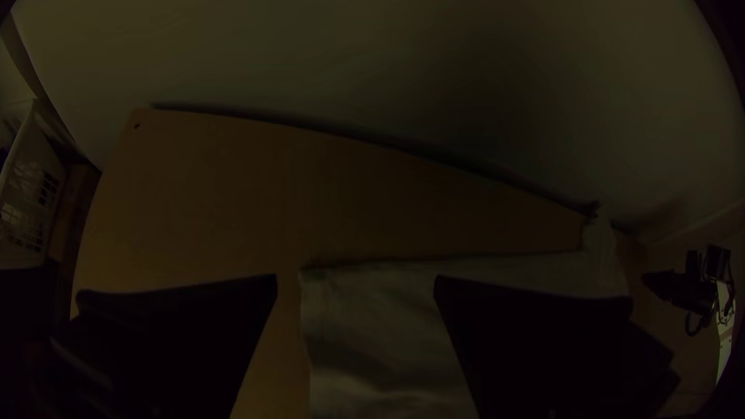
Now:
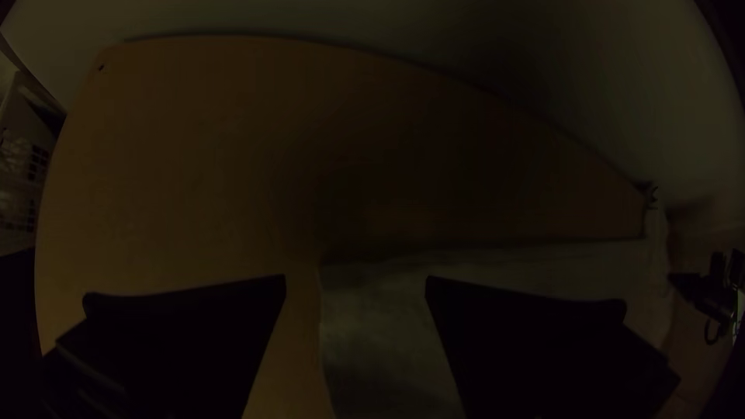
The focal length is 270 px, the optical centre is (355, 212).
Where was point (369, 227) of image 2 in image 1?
[330, 248]
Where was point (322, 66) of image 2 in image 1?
[301, 145]
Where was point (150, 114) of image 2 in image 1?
[185, 171]
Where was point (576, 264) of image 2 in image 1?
[497, 273]
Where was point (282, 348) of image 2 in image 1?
[277, 323]
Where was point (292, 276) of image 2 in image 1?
[284, 277]
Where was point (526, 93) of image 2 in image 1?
[452, 149]
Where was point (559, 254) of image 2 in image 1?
[477, 266]
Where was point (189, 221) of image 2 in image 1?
[219, 243]
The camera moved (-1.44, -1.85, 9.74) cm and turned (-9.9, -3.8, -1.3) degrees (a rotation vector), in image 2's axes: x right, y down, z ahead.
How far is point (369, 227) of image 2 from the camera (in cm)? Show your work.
In image 1: (330, 248)
Lens distortion: small
Without the rotation = (330, 248) rotated by (9.9, 3.8, 1.3) degrees = (348, 201)
Parallax in y = 201 - 227 = -26 px
Pixels from centre = 201 - 212 = -11 px
Depth = (focal length * move down - pixels from centre * move ahead) / parallax = (270 * (-1.85) - (-11) * 9.74) / (-26) = (-499.5 - (-107.14)) / (-26) = -392.36 / (-26) = 15.1 cm
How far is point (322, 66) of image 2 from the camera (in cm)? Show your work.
In image 1: (301, 145)
Lens distortion: too large to triangulate
Depth: about 16.2 cm
